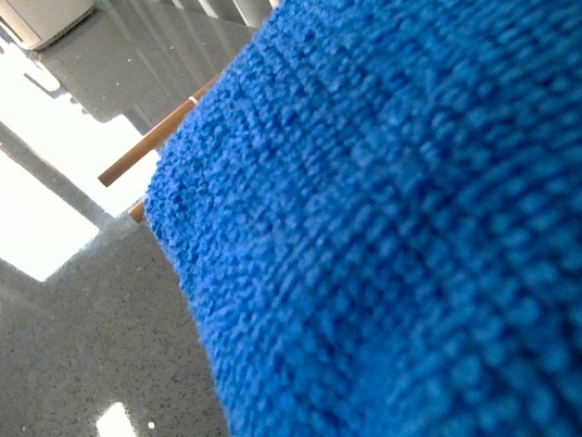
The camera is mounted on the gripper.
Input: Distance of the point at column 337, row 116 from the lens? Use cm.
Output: 6.5 cm.
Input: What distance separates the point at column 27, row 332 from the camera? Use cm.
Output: 53.9 cm.
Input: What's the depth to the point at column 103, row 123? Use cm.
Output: 83.4 cm.
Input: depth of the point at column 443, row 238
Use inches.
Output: 2.0 in.
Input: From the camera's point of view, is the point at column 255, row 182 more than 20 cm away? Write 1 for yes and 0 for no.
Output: 0
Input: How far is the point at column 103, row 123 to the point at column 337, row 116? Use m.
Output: 0.871 m.
